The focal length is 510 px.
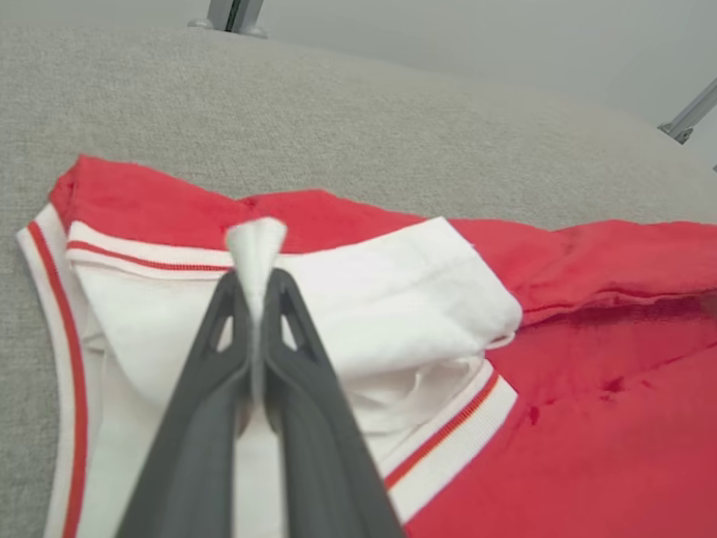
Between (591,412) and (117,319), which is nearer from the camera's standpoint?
(117,319)

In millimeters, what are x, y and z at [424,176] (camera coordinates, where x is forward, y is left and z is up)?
(299, -37, 53)

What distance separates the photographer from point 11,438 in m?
0.129

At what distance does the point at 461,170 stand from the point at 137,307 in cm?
22.6

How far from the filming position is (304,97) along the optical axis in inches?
12.00

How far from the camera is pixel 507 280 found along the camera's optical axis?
240 millimetres

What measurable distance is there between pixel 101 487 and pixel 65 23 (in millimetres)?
265

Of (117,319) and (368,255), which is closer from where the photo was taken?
(117,319)

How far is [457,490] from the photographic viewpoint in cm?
17.6

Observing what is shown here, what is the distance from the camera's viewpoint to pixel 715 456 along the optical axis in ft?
0.819

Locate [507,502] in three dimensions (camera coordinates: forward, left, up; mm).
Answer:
(182, -49, -78)

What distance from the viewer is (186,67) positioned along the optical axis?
280 millimetres

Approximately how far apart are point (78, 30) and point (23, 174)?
134 mm

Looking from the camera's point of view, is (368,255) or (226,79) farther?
(226,79)

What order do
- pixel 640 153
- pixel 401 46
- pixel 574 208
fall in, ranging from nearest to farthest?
1. pixel 574 208
2. pixel 640 153
3. pixel 401 46

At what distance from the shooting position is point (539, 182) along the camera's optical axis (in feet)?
1.154

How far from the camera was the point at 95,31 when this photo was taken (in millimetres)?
271

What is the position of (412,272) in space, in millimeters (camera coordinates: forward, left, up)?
(170, -17, -1)

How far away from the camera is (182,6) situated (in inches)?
23.14

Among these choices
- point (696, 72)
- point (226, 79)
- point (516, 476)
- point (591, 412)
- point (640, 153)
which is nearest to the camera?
point (516, 476)

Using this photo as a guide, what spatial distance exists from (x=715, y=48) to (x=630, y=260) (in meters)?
1.036

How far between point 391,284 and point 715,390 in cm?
20.0

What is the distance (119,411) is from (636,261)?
0.812 feet
